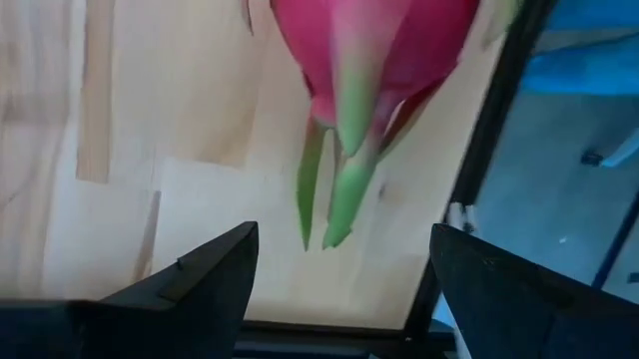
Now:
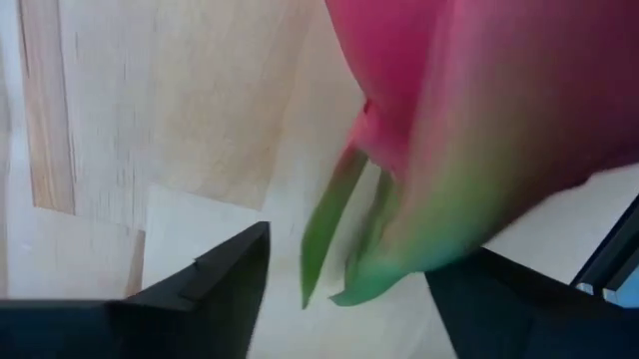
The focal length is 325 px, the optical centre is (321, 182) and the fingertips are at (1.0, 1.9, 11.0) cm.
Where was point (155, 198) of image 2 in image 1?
[168, 167]
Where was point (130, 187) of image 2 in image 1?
[151, 160]
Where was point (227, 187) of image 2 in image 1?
[220, 154]
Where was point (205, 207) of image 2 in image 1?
[204, 170]
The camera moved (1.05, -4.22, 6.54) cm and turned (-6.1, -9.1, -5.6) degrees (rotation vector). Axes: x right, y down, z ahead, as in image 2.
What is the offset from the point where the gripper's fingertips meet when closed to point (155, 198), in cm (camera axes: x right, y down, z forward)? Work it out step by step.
Same point in image 1: (168, 167)
Lens distortion: small
Without the rotation = (168, 167) rotated by (6.1, 9.1, 5.6) degrees = (229, 122)
Disparity in y = 122 - 198 = -76 px
Pixels from centre = 122 - 182 = -60 px
Depth = (focal length × move down - pixels from centre × move ahead) / disparity = (325 × (-4.22) - (-60) × 6.54) / (-76) = (-1371.5 - (-392.4)) / (-76) = -979.1 / (-76) = 12.9 cm
Right of the camera = (x - centre x) × depth / focal length = (155 - 321) × 12.9 / 325 = -6.6 cm
Down from the camera = (y - centre y) × depth / focal length = (198 - 182) × 12.9 / 325 = 0.6 cm
From the fingertips = (right, down, depth) - fingertips = (-6.6, 0.6, 12.9) - (1.0, 1.9, 11.0) = (-7.6, -1.3, 1.9) cm
Would the fingertips close on that exact spot? no
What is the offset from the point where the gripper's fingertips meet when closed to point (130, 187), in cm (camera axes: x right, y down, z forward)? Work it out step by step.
Same point in image 1: (151, 160)
Lens distortion: small
Without the rotation = (151, 160) rotated by (6.1, 9.1, 5.6) degrees = (215, 114)
Disparity in x = 215 - 130 = 85 px
Pixels from centre = 215 - 321 = -106 px
Depth = (focal length × move right - pixels from centre × move ahead) / disparity = (325 × 1.05 - (-106) × 6.54) / 85 = (341.25 - (-693.24)) / 85 = 1034.49 / 85 = 12.2 cm
Right of the camera = (x - centre x) × depth / focal length = (130 - 321) × 12.2 / 325 = -7.2 cm
Down from the camera = (y - centre y) × depth / focal length = (187 - 182) × 12.2 / 325 = 0.2 cm
From the fingertips = (right, down, depth) - fingertips = (-7.2, 0.2, 12.2) - (1.0, 1.9, 11.0) = (-8.2, -1.7, 1.2) cm
Would the fingertips close on that exact spot? no
